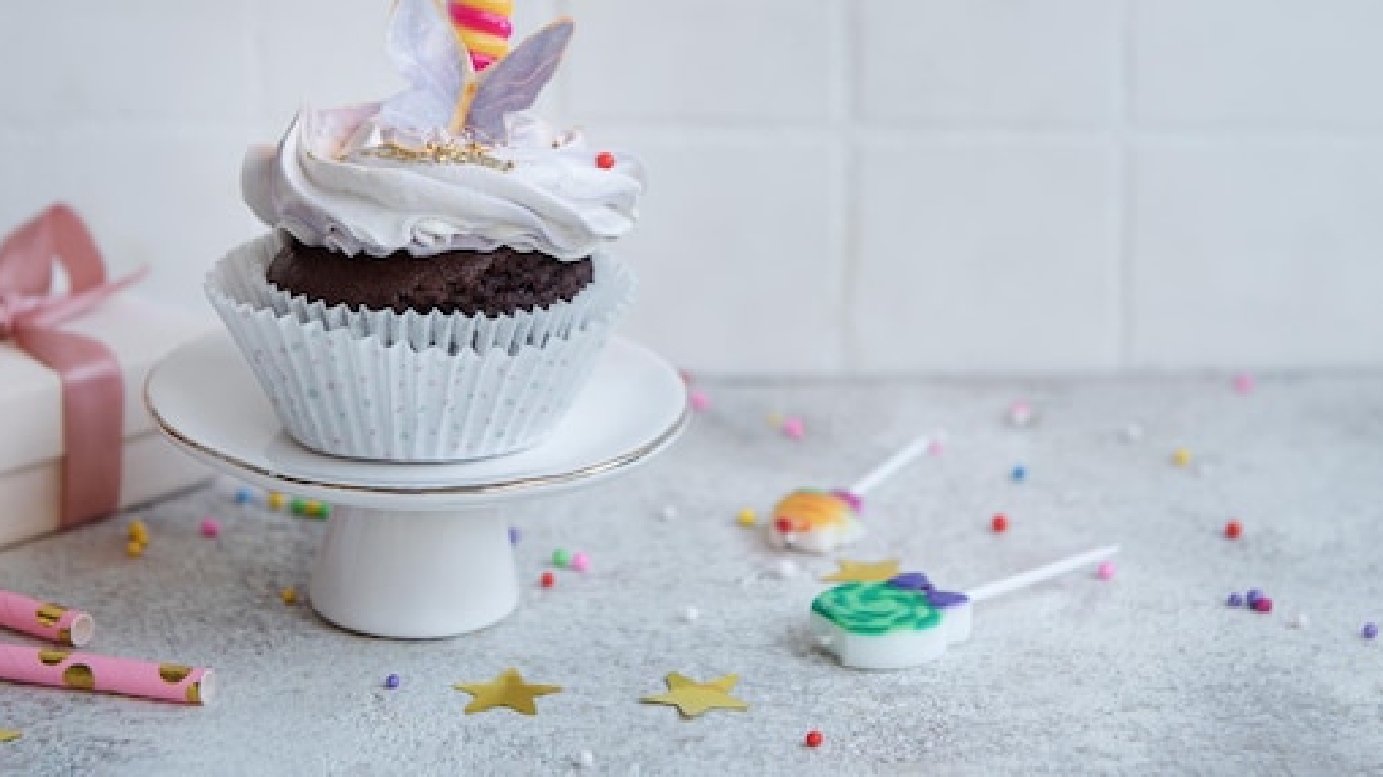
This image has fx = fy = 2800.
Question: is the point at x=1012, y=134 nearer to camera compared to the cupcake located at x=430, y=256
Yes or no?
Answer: no

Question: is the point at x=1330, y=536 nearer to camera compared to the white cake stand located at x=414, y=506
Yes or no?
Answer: no

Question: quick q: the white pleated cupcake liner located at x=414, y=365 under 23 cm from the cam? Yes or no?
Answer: no

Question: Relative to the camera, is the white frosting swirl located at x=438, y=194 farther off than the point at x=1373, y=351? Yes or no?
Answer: no

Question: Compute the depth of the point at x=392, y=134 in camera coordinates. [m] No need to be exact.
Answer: It's about 0.54 m away.

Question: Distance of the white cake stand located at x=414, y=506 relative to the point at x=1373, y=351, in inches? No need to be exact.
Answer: They're about 12 in apart.

